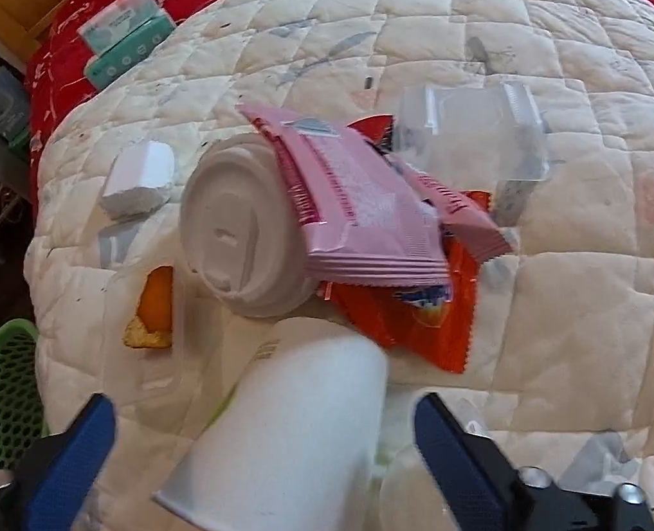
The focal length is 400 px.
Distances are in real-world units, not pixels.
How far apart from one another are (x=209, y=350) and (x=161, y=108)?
28.3 centimetres

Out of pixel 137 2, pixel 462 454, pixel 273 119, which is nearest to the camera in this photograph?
pixel 462 454

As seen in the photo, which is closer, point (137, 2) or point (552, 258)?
point (552, 258)

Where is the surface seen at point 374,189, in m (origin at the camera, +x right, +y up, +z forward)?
(0.018, 0.028, 0.145)

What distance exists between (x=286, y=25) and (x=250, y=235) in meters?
0.309

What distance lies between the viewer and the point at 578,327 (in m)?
0.148

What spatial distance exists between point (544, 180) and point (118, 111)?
0.424 m

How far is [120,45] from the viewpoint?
46.1 cm

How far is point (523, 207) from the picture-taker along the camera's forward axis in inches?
7.06

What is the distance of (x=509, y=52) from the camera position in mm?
252

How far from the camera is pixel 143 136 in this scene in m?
0.340

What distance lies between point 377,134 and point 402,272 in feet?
0.406

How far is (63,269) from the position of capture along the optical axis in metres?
0.270

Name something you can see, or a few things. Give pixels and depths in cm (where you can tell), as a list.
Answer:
- small white box (140, 177): 26.2 cm
- white quilt (584, 270): 15.4 cm
- white paper cup (294, 450): 10.9 cm
- white lid (243, 238): 18.1 cm
- orange-red wrapper (417, 315): 16.0 cm
- clear plastic box (474, 135)

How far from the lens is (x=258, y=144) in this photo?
0.568 ft

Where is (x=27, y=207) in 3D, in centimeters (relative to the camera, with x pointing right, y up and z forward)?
(-130.7, 28.7, 137.8)

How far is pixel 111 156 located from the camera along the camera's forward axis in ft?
1.094

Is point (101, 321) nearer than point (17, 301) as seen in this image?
Yes
